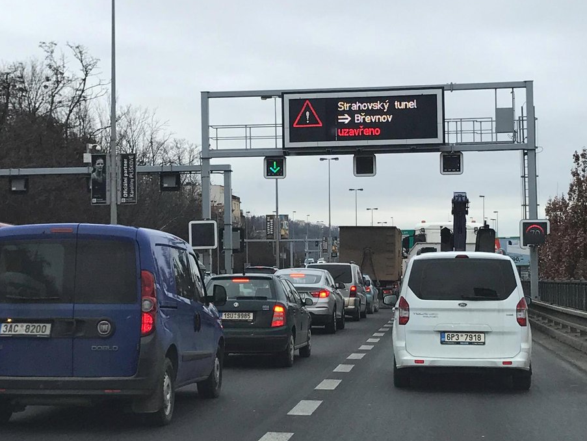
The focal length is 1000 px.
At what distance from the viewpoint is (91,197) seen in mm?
32213

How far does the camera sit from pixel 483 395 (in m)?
12.0

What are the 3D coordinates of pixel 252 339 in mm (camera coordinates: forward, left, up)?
(15803, 645, -1869)

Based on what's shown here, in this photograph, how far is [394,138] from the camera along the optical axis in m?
30.9

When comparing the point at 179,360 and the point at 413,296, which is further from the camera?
the point at 413,296

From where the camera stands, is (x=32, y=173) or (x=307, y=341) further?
(x=32, y=173)

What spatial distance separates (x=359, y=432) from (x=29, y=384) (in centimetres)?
297

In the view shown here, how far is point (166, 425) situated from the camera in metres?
9.47

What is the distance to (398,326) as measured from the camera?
1255 centimetres

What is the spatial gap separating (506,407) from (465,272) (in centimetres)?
215

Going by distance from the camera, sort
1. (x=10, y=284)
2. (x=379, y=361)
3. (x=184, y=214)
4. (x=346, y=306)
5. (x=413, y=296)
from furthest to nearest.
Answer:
1. (x=184, y=214)
2. (x=346, y=306)
3. (x=379, y=361)
4. (x=413, y=296)
5. (x=10, y=284)

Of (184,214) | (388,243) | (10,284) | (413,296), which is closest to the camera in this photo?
(10,284)

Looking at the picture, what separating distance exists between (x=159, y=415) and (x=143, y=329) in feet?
2.97

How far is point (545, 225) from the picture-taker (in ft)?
99.9

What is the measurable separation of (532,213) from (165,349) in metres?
24.1

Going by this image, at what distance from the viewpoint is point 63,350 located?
8.93 m

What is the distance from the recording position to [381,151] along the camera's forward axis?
3139cm

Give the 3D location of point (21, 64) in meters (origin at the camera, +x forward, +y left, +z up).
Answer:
(59.21, 16.08, 9.19)

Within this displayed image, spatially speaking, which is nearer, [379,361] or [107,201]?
[379,361]

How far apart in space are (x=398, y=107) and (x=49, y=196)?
1016 inches

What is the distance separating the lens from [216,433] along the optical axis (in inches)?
354

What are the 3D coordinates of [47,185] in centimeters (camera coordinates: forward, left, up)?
(5068, 1242, 179)

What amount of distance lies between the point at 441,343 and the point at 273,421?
328cm
